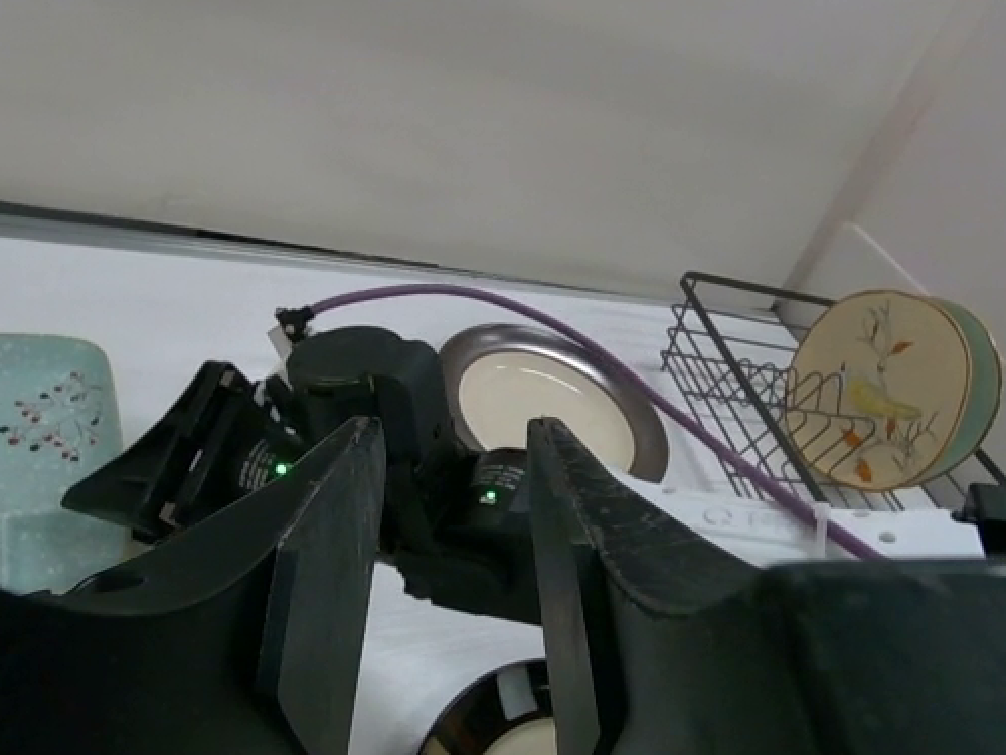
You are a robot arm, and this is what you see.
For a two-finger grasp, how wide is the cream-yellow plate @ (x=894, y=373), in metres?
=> around 0.198m
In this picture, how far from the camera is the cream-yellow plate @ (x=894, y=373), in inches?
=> around 29.3in
